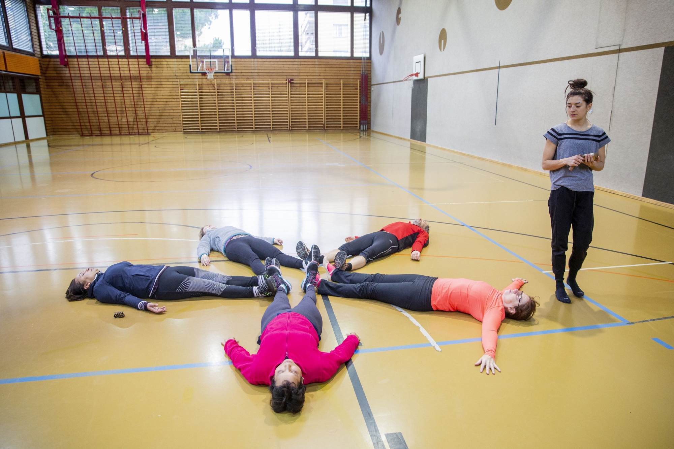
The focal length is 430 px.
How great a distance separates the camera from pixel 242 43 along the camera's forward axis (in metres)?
18.7

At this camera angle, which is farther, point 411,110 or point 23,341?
point 411,110

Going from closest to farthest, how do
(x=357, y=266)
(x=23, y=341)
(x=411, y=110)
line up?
(x=23, y=341) → (x=357, y=266) → (x=411, y=110)

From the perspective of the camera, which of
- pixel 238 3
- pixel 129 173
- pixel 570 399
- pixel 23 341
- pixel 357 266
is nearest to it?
pixel 570 399

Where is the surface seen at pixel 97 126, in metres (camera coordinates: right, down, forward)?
(-10.23, -4.18, 18.53)

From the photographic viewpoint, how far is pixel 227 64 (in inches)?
735

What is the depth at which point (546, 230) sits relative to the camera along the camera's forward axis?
5.06 meters

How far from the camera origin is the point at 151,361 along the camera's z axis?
2.58m

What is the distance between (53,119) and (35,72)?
2030 millimetres

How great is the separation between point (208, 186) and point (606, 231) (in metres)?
5.97

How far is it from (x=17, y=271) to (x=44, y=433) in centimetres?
249

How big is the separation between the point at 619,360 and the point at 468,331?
868 millimetres

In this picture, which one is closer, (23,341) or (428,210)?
(23,341)

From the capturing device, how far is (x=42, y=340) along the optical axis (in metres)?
2.80

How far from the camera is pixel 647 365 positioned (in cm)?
251

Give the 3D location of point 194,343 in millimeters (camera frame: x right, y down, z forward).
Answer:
(-916, 761, 2781)

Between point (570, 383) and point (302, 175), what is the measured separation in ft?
22.3

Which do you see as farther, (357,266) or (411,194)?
(411,194)

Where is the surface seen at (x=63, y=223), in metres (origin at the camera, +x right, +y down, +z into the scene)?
(-3.37, -0.01, 5.33)

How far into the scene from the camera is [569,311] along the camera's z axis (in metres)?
3.16

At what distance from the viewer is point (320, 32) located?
19156 mm

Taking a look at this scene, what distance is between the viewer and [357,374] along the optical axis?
2463mm

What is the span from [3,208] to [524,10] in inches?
386
